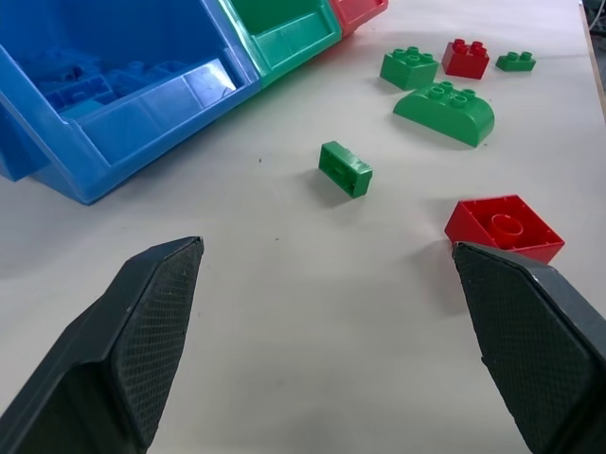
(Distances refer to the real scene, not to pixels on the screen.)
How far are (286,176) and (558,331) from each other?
0.516ft

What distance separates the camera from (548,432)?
6.4 centimetres

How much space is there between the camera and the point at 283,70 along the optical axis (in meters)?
0.239

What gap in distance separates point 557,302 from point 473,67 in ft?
1.040

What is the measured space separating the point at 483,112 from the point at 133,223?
0.736 ft

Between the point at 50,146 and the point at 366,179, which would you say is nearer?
the point at 50,146

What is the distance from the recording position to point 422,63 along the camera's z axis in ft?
0.964

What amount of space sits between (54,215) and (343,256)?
135mm

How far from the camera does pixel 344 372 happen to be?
12.5 cm

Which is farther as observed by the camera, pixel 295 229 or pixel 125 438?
pixel 295 229

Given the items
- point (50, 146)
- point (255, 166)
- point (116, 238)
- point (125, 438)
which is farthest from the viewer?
point (255, 166)

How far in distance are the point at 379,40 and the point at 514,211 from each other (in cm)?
28.1

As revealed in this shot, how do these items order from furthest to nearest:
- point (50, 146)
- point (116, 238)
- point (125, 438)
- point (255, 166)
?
point (255, 166), point (116, 238), point (50, 146), point (125, 438)

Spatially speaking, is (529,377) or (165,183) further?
(165,183)

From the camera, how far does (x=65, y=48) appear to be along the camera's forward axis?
0.256 meters

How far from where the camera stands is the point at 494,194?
207mm

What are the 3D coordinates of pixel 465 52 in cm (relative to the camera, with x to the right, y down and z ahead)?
(14.2, -15.2, 32.0)

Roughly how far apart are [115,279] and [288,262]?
9.4cm

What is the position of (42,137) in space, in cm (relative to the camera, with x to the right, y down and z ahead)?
(-9.5, -3.3, 13.6)

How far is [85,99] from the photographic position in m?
0.206

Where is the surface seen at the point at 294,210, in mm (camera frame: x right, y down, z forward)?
(-3, -8, 185)

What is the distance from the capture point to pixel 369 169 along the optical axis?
0.618ft

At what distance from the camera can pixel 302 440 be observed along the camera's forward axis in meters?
0.108
